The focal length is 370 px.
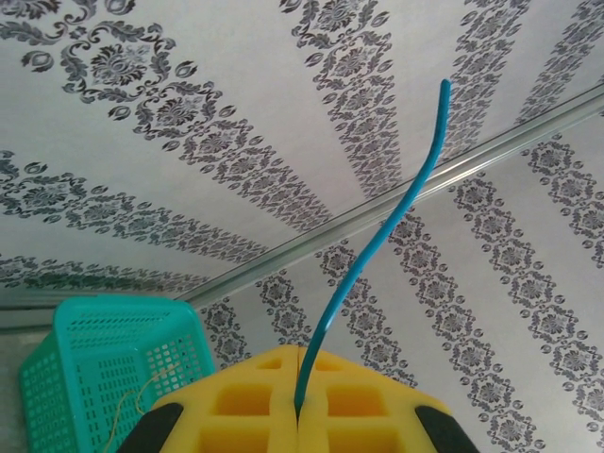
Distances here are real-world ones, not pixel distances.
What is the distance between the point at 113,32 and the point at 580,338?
71.0 centimetres

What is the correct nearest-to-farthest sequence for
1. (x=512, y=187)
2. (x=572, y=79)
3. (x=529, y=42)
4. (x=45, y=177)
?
(x=45, y=177) < (x=529, y=42) < (x=572, y=79) < (x=512, y=187)

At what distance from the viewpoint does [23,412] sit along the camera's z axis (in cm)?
40.0

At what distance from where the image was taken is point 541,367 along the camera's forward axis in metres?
0.577

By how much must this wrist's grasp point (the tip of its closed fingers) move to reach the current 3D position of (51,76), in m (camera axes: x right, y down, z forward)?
(-0.139, -0.121, 0.114)

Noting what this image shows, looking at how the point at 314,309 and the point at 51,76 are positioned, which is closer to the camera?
the point at 51,76

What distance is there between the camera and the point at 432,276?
647 mm

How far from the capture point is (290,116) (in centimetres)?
34.2

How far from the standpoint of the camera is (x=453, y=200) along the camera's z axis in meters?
0.656

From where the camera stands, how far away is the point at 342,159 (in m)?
0.475

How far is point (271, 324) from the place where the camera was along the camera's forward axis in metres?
0.719

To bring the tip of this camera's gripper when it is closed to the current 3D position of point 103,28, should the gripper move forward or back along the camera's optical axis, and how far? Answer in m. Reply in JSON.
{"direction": "forward", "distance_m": 0.102}

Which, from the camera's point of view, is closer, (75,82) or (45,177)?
(75,82)

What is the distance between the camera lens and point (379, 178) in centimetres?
59.6

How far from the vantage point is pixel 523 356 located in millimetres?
587

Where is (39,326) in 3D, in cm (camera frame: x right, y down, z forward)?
(-32.2, 12.1, 46.1)

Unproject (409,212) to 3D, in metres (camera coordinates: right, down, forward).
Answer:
(0.206, -0.031, 0.676)

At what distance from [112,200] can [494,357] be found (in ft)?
1.977

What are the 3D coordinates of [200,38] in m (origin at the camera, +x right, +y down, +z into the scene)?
(-0.058, -0.117, 0.226)

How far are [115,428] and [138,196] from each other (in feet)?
1.102

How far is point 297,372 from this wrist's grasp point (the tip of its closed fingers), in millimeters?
18

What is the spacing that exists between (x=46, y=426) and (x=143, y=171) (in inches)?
10.99

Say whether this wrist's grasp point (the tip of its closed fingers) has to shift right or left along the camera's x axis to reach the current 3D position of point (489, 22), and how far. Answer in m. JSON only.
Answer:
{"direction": "right", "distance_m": 0.175}

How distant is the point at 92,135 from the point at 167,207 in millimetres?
146

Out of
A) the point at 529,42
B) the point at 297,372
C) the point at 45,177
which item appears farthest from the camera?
the point at 529,42

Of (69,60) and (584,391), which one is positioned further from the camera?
(584,391)

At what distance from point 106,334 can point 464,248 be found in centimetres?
57.7
